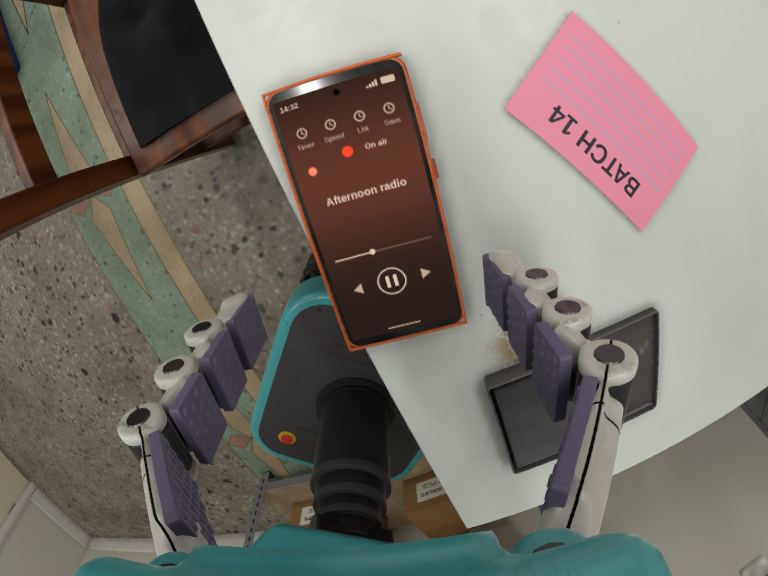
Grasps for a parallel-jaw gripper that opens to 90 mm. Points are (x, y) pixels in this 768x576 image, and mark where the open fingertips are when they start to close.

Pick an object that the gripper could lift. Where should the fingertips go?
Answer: [[298, 233], [450, 192]]

